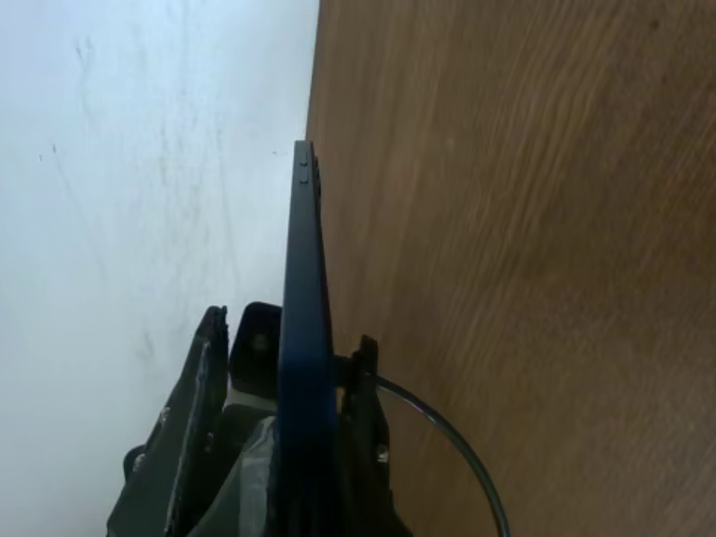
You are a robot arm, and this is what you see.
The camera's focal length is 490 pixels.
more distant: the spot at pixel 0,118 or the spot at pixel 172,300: spot at pixel 172,300
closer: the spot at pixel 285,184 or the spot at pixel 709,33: spot at pixel 709,33
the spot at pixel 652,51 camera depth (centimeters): 25.6
